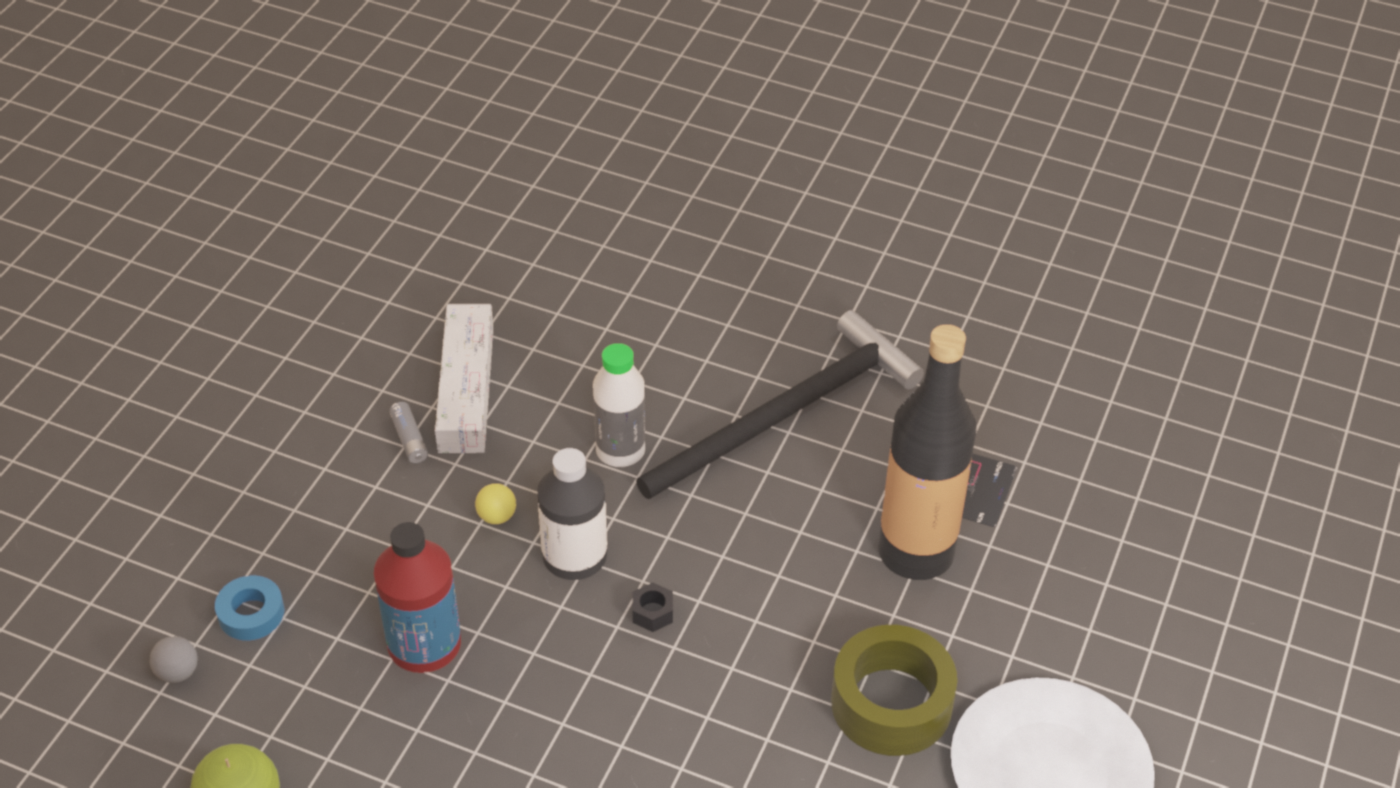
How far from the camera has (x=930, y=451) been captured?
1771 mm

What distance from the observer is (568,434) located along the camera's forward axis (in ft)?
6.67

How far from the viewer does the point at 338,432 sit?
203.0cm

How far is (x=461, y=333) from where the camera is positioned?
2078mm

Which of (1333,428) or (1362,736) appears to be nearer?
(1362,736)

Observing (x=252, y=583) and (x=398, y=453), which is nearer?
(x=252, y=583)

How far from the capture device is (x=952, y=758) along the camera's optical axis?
68.99 inches

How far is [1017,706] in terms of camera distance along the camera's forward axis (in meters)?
1.80

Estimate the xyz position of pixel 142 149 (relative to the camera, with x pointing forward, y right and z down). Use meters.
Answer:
(2.329, -0.663, -0.291)

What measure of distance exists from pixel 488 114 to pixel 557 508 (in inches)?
28.27

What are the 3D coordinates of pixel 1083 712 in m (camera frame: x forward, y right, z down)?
(1.795, 0.351, 0.292)

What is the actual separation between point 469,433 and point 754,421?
11.48 inches

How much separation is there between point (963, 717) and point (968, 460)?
23.4cm

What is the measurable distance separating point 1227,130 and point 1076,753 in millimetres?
931

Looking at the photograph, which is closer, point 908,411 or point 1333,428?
point 908,411

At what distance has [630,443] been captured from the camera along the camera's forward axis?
1.98 metres

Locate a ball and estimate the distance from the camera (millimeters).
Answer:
[173, 659], 1790 millimeters

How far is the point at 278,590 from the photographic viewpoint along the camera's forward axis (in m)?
1.87
